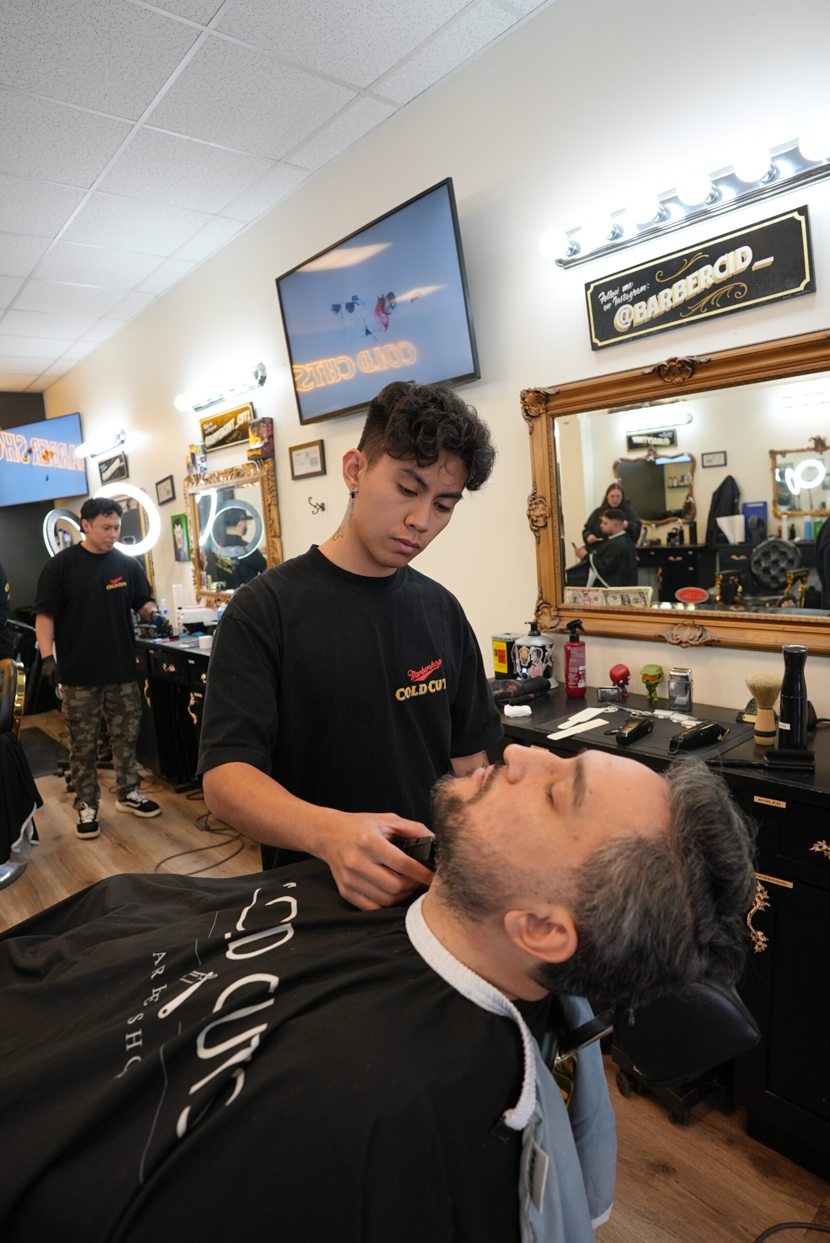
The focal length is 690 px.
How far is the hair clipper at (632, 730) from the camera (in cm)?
180.7
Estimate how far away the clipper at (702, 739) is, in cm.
172.6
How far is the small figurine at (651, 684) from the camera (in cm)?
211.7
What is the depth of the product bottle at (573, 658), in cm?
223.1
